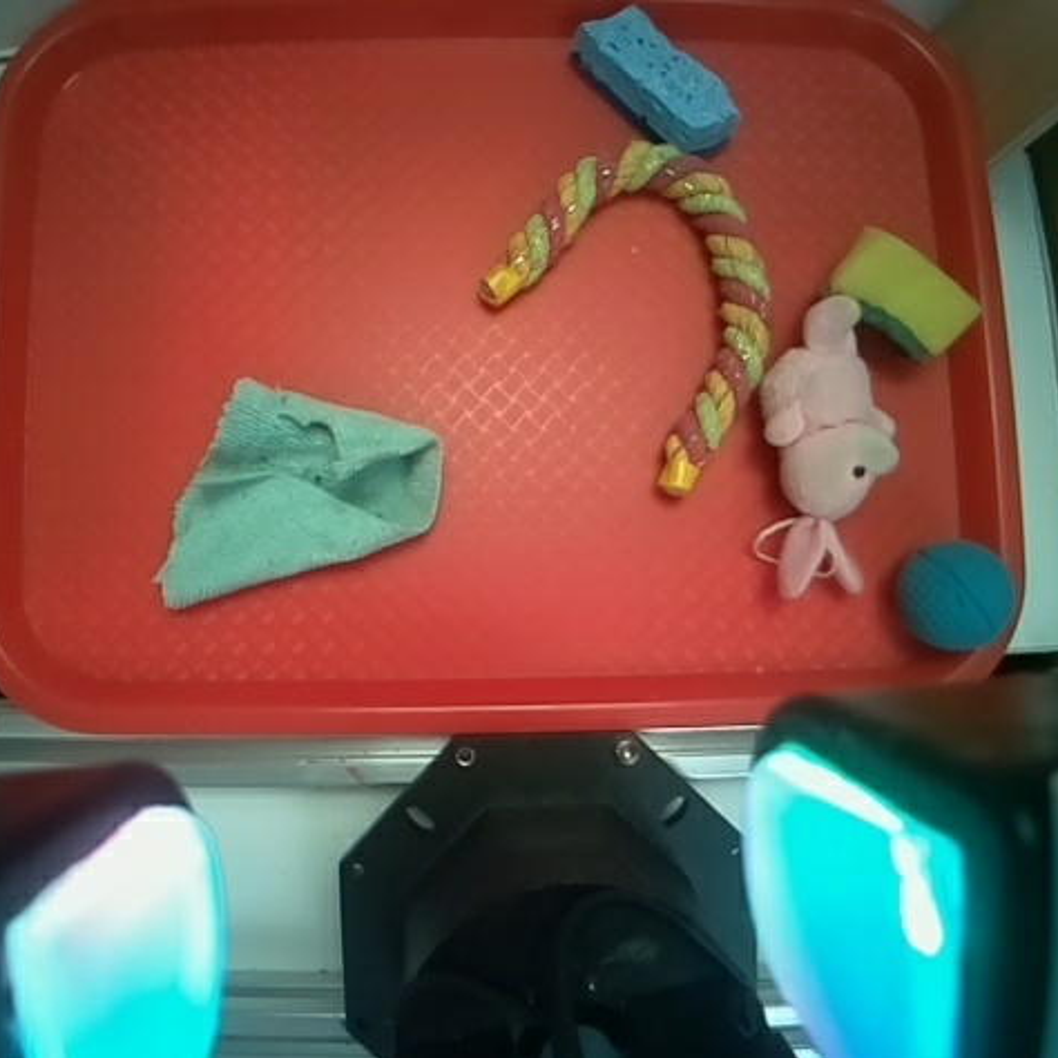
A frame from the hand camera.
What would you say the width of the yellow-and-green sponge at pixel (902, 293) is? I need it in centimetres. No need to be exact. Around 3 cm across.
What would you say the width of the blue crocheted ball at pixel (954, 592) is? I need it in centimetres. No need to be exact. Around 4 cm across.
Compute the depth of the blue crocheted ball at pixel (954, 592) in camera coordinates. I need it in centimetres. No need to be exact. Approximately 27 cm.
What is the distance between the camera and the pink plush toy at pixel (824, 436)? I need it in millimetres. Depth: 271 mm.
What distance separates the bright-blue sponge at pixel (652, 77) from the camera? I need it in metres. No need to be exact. The depth is 0.29 m.
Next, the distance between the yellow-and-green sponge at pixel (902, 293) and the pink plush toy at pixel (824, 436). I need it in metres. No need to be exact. About 0.07 m.
